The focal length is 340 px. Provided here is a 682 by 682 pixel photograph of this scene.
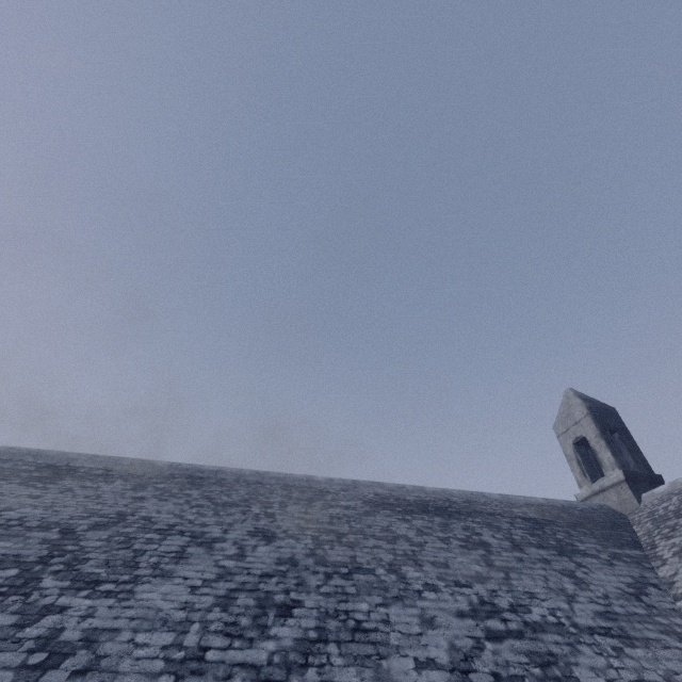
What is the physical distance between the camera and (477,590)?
17.3 feet

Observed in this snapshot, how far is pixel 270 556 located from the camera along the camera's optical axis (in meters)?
5.46

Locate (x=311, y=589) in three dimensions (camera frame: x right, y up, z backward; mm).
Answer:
(-414, -3514, -4816)

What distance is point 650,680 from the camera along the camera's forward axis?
162 inches

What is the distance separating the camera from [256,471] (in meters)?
8.68

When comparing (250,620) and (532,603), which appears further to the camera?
(532,603)

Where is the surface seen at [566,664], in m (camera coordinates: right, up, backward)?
(2.76, -3.96, -4.18)

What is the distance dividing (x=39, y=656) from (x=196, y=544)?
2285mm

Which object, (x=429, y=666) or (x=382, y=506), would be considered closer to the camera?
(x=429, y=666)

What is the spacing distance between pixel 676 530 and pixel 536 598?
4231 mm

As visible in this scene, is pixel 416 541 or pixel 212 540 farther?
pixel 416 541

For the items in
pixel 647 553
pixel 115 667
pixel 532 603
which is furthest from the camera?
pixel 647 553

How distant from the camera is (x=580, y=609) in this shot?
520cm

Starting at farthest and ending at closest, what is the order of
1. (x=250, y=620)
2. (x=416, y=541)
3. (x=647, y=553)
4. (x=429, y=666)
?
(x=647, y=553) → (x=416, y=541) → (x=250, y=620) → (x=429, y=666)

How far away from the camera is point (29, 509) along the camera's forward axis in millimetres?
5980

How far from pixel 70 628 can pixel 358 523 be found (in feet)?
15.2

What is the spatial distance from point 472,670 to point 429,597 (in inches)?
43.3

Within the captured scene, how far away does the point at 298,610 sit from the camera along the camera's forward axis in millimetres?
4414

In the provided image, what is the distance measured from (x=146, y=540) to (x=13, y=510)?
2568 millimetres

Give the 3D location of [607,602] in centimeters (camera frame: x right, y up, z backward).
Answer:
(426, -418, -545)

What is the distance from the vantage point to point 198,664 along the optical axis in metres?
3.53

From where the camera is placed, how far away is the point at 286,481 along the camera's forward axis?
28.0 ft

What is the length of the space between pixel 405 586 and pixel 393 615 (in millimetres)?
645
